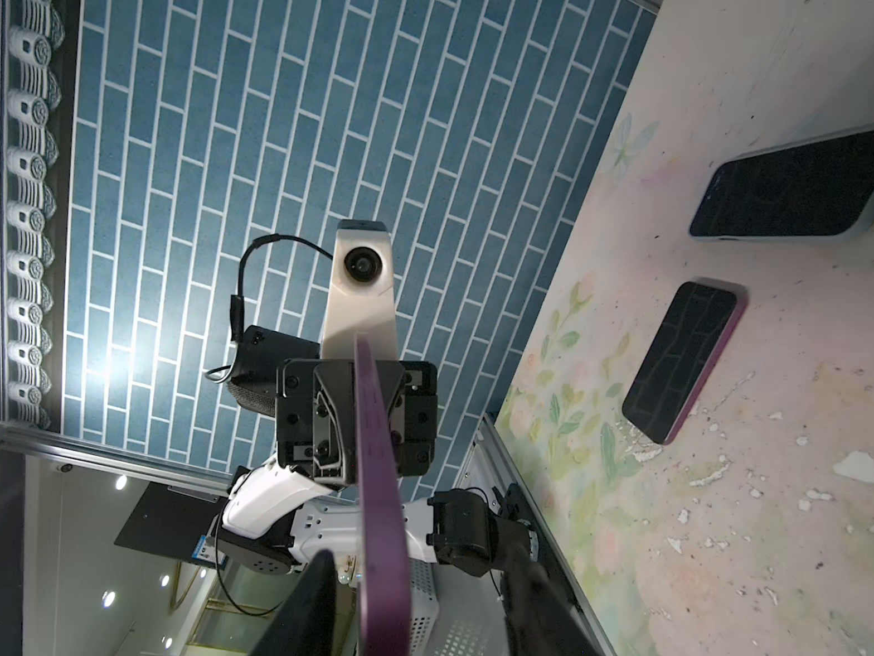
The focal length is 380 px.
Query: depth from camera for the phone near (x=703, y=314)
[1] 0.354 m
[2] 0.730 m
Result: [1] 0.354 m
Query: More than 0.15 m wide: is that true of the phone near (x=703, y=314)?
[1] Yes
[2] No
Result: [2] No
